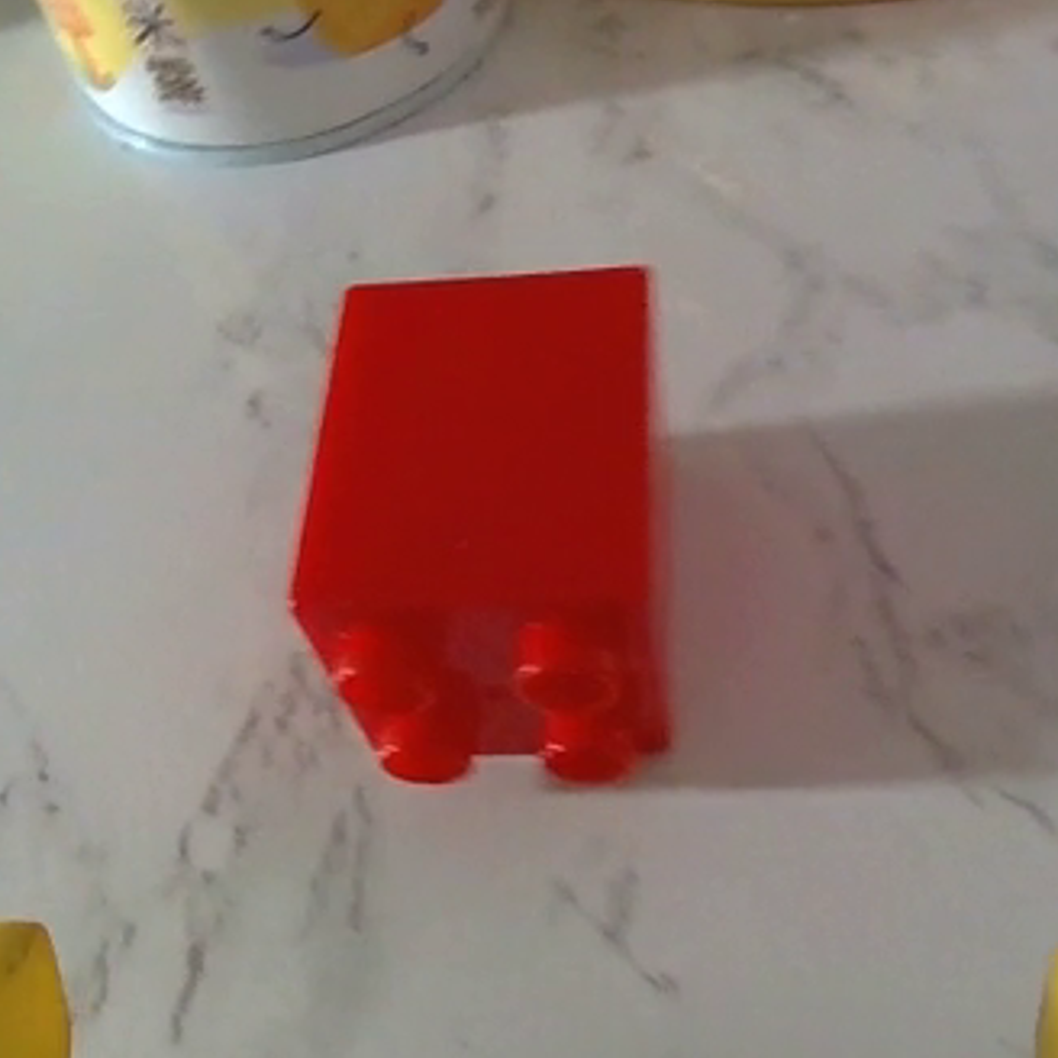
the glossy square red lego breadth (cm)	3.1
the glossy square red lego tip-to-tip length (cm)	4.7
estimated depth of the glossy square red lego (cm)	10.8
